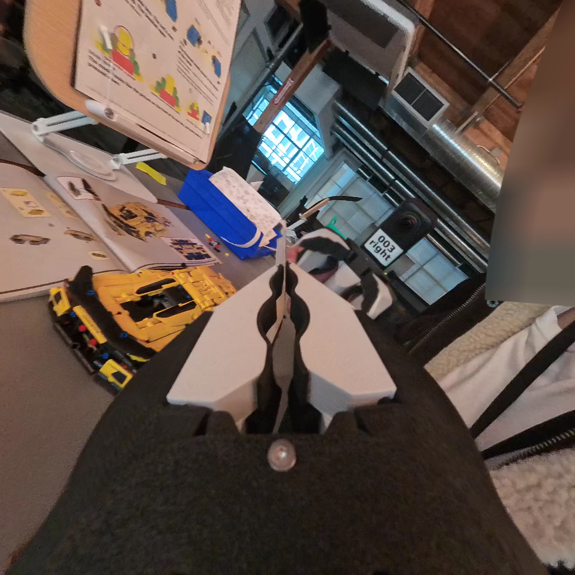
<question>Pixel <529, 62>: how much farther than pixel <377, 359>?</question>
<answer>2.039 metres.</answer>
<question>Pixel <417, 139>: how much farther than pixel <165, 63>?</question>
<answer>2.913 metres.</answer>
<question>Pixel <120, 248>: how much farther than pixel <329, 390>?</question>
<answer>0.268 metres.</answer>
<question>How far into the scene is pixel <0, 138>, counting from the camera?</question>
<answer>0.350 metres.</answer>
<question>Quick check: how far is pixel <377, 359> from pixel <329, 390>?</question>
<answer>0.019 metres.</answer>
